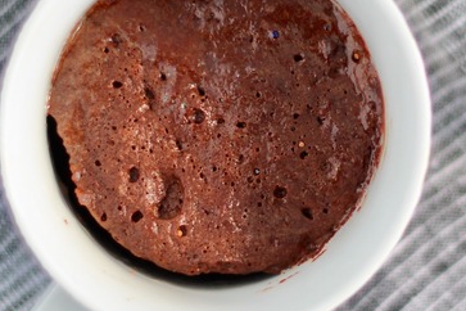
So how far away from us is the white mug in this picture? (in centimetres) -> Looks like 31.0 cm.
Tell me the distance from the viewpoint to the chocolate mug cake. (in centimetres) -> The camera is 31.6 cm from the chocolate mug cake.
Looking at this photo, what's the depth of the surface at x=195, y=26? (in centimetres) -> Around 31.7 cm.
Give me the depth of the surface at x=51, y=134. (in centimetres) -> I'd estimate 31.5 cm.
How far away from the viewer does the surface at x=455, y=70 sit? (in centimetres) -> Around 35.7 cm.
